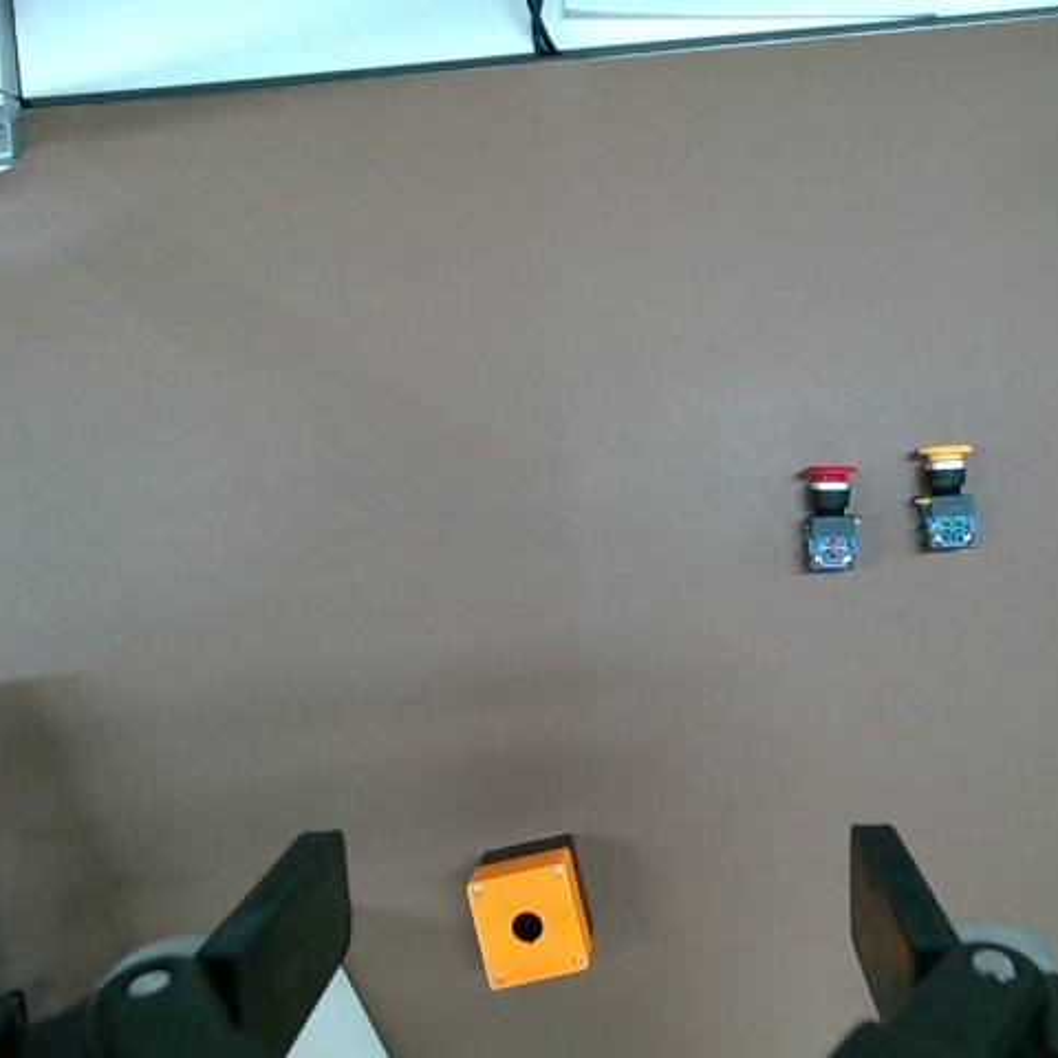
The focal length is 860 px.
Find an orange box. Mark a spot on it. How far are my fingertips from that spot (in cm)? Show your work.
Where the fingertips would meet: pixel (599, 843), depth ≈ 16.4 cm
Orange box: pixel (530, 909), depth ≈ 59.7 cm
Ahead = object depth - fingertip depth = 59.7 - 16.4 = 43.3 cm
Right of the fingertips ≈ -7.7 cm
Down from the fingertips ≈ 20.5 cm
Straight-line distance = sqrt(ahead^2 + right^2 + down^2) = sqrt(43.3^2 + (-7.7)^2 + 20.5^2) = 48.5 cm
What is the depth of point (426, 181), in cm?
65.0
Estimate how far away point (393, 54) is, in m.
0.647
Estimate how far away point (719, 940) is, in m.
0.659
